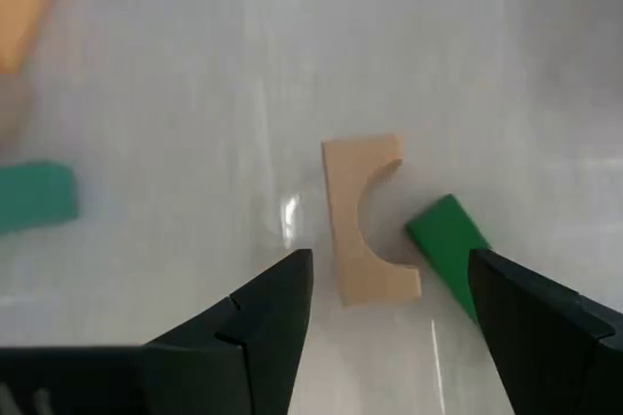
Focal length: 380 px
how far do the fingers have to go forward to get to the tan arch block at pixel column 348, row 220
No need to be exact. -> 4 centimeters
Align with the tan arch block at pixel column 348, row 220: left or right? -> left
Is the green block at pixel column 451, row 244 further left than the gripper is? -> nope
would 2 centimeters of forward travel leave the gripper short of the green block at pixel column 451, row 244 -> yep
